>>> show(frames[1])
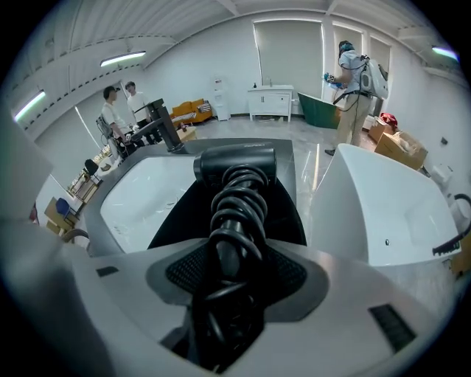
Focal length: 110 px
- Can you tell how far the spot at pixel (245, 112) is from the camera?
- About 2.9 m.
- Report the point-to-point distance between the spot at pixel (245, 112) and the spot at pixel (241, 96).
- About 0.5 m, straight-line.
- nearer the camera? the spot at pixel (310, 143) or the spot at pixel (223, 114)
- The spot at pixel (310, 143), I think.
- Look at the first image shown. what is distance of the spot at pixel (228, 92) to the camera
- Close to 2.5 m.
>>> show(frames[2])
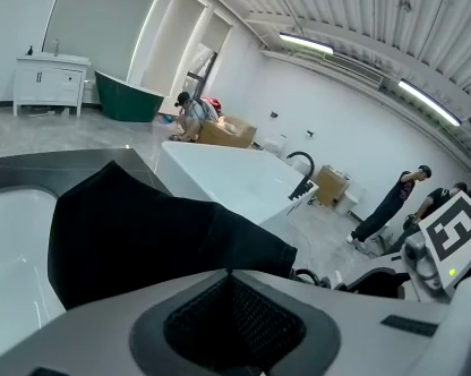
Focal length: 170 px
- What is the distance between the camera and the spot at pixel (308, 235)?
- Its depth is about 2.1 m.
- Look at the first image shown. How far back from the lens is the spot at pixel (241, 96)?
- Approximately 2.5 m.
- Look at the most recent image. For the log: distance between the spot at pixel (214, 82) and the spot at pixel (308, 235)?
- 4.0 m or so.
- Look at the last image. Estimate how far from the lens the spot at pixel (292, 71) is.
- It's roughly 4.0 m from the lens.
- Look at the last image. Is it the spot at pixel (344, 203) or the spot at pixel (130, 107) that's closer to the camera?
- The closer one is the spot at pixel (130, 107).
